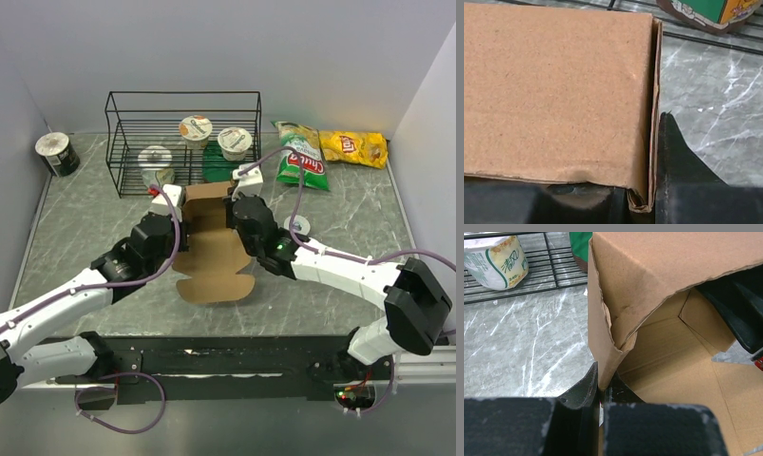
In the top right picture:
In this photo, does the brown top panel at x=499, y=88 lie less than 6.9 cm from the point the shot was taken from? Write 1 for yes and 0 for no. 0
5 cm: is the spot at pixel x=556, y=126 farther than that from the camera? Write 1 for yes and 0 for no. 1
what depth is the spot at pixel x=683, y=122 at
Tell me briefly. Close to 36.3 cm.
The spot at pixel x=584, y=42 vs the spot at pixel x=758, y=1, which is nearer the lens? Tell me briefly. The nearer one is the spot at pixel x=584, y=42.
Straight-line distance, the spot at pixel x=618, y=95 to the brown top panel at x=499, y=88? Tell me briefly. Estimated: 3.3 cm.
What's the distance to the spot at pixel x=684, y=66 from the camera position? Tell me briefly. 38.4 cm from the camera.
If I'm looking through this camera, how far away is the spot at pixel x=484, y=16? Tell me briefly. Approximately 12.3 cm.
